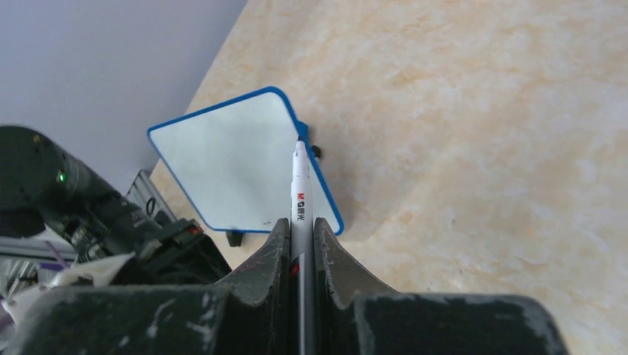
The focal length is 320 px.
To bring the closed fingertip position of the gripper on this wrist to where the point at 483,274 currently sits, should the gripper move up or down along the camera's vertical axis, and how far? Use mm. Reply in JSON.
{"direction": "down", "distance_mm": 80}

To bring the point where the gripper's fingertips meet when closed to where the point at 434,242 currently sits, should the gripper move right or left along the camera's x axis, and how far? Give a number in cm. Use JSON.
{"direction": "right", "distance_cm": 14.6}

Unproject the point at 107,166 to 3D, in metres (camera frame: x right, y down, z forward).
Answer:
(-0.550, -0.034, 0.842)

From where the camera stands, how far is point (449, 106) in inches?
16.34

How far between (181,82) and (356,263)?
906 mm

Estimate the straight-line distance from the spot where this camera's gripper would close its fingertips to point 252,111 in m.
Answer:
0.255

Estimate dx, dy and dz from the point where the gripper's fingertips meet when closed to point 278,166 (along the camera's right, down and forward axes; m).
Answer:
(-0.042, -0.038, 0.256)

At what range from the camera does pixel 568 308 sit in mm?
290

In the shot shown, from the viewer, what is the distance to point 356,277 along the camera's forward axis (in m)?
0.079

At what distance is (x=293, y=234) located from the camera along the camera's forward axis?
0.395ft

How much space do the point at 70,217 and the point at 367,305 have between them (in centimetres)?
28.4

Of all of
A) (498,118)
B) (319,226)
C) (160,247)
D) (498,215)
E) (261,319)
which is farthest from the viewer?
(498,118)

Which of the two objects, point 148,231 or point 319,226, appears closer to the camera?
point 319,226

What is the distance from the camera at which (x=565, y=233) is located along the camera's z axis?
307mm

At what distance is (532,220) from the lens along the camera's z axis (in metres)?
0.325

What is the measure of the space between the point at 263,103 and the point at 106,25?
59.6cm

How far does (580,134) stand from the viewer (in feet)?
1.057

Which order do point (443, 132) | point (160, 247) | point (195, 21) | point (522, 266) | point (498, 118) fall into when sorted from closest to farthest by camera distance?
point (160, 247), point (522, 266), point (498, 118), point (443, 132), point (195, 21)

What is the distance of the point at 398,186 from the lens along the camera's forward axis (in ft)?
1.397

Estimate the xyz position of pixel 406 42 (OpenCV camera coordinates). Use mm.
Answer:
(140, -209, 486)

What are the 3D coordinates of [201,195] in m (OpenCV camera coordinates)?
(-0.191, 0.027, 0.539)

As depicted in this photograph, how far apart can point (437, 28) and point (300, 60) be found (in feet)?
0.865

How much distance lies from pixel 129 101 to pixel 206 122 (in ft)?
1.699

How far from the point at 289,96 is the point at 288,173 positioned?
0.256 m

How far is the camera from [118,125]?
813 millimetres

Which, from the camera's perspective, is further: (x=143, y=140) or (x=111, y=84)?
(x=143, y=140)
